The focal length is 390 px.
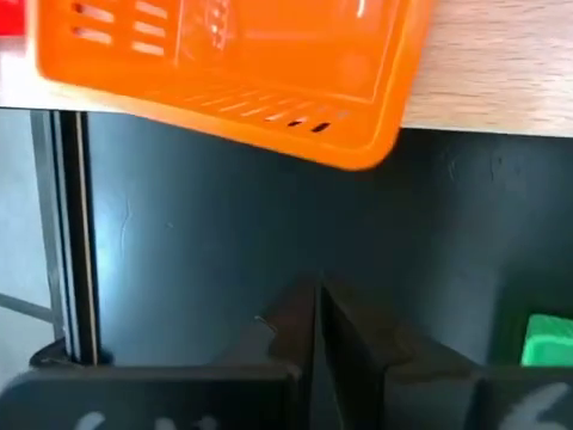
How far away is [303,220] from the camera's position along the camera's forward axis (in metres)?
0.303

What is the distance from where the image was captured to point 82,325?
0.417 metres

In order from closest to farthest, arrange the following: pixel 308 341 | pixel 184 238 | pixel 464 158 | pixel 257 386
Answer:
1. pixel 257 386
2. pixel 308 341
3. pixel 464 158
4. pixel 184 238

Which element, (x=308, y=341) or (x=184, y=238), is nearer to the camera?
(x=308, y=341)

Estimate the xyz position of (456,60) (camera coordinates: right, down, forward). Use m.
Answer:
(0.057, -0.052, 0.131)

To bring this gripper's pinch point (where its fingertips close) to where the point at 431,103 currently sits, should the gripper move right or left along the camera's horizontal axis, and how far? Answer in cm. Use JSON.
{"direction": "right", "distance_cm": 4.2}

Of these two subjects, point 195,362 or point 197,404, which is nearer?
point 197,404

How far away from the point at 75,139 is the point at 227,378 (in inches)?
15.51

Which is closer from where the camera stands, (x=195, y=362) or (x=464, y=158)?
(x=464, y=158)

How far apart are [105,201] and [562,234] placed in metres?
0.372

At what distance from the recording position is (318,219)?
0.299 metres

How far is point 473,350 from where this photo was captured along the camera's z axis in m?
0.283

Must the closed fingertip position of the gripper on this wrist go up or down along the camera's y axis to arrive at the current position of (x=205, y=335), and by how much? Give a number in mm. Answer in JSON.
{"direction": "down", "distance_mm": 95}

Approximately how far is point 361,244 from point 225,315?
147 mm

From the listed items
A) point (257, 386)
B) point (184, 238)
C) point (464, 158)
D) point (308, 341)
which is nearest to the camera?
point (257, 386)

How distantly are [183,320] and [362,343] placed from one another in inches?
13.27

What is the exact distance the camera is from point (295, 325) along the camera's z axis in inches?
2.75

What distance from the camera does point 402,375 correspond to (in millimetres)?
54

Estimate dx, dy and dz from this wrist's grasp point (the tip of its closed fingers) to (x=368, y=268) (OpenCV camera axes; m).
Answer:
(0.054, 0.021, 0.188)

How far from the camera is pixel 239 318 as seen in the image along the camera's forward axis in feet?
1.153

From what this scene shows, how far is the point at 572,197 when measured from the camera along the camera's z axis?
0.784 feet

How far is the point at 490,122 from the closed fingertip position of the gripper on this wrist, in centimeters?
8.3

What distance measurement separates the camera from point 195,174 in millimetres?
326

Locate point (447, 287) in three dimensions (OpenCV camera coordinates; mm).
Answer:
(116, 52, 280)

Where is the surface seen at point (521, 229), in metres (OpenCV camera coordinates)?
(0.154, 0.010, 0.254)

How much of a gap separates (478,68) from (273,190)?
7.53 inches

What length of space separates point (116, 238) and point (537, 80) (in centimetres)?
36.0
